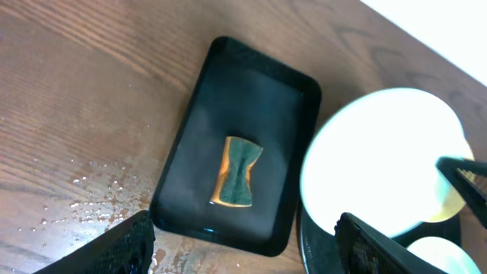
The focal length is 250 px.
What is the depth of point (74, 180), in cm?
29.5
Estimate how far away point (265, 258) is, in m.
0.361
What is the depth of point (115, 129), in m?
0.318
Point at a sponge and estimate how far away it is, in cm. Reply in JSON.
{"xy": [232, 194], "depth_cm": 32.7}
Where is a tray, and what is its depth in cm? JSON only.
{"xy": [254, 102], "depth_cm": 38.9}
